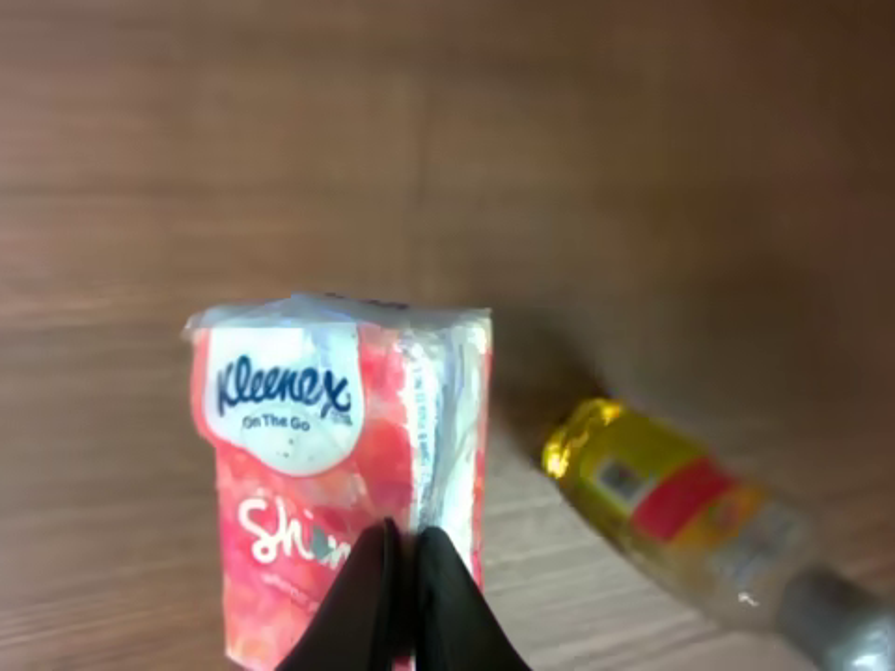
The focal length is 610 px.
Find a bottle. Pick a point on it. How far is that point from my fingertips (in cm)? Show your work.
Where the fingertips would meet: at (403, 556), depth ≈ 9.5 cm
Bottle: at (715, 537), depth ≈ 22.8 cm
Ahead = object depth - fingertip depth = 22.8 - 9.5 = 13.3 cm
Right of the fingertips ≈ 11.8 cm
Down from the fingertips ≈ 4.3 cm
Straight-line distance = √(ahead² + right² + down²) = √(13.3² + 11.8² + 4.3²) = 18.3 cm
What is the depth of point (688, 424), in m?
0.361
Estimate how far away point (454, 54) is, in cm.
26.7
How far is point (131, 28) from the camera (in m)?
0.227
